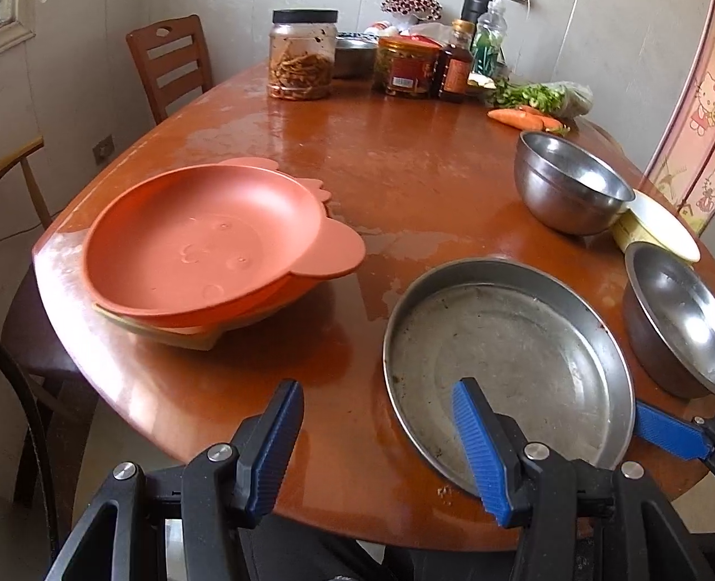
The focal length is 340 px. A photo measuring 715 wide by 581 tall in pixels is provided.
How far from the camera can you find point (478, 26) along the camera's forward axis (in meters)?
0.560

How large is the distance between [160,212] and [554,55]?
57.68 inches

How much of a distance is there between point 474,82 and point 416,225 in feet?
1.828

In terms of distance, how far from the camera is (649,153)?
1167 mm

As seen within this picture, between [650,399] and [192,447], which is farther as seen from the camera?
[650,399]

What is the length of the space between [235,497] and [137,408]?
10.2 cm

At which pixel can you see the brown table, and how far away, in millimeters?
(411, 169), 304 millimeters

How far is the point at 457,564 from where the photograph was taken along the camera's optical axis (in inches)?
10.57

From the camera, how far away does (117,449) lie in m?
0.727

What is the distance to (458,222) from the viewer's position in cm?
25.3

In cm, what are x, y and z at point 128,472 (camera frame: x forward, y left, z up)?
(6.4, 6.0, -4.6)

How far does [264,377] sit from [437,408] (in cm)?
8.1

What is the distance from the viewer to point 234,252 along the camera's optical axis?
0.179 meters

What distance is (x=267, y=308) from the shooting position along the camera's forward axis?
136 millimetres

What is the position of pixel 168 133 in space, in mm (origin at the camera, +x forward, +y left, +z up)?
(343, 236, 194)

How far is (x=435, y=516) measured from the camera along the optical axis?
0.115m

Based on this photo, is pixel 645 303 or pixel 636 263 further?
pixel 636 263
